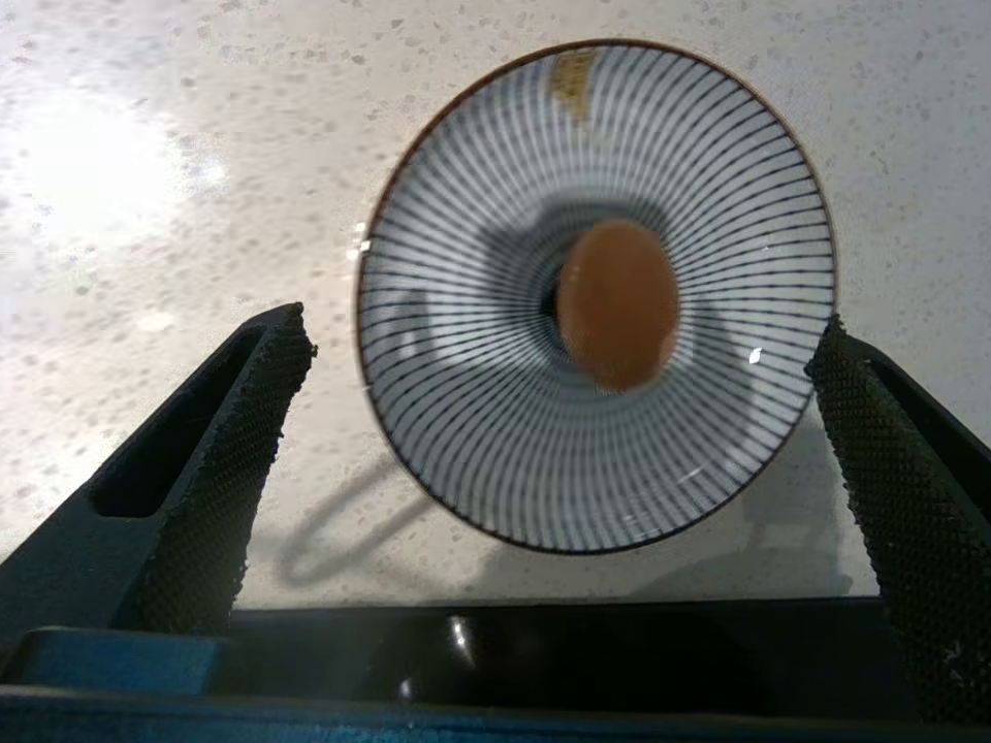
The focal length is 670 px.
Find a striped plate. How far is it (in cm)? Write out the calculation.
Pixel: (611, 130)
Edges: (525, 545), (660, 46)
Apparent size = √((660 − 525)² + (545 − 46)²) = 517 px
True size ≈ 17.2 cm
Depth = focal length × true size ÷ apparent size = 670 × 17.2 ÷ 517 = 22.3 cm
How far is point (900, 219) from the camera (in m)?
0.264
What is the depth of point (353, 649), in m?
0.246
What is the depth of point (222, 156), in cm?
20.9
